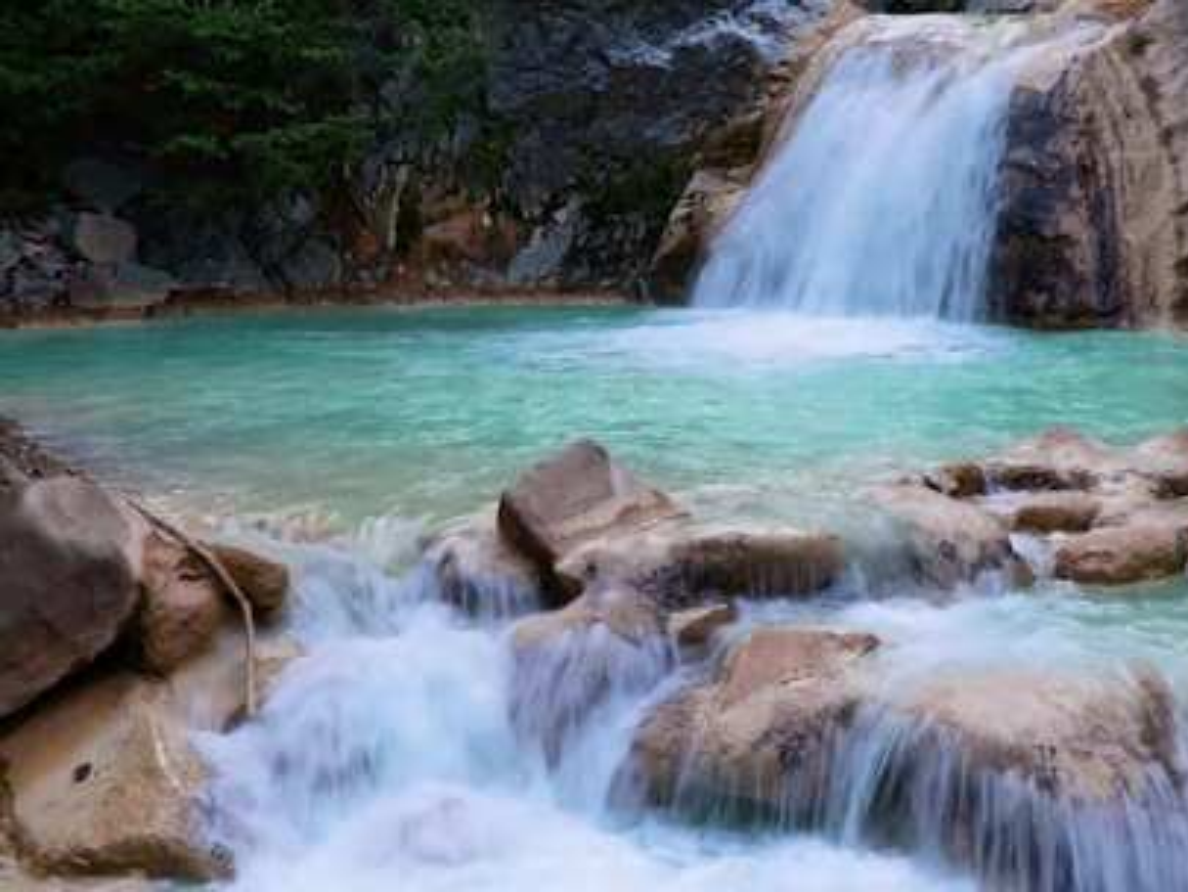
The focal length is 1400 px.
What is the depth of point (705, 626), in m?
4.46
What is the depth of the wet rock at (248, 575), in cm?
452.7
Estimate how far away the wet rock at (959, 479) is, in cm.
596.9
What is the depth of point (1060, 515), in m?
5.44
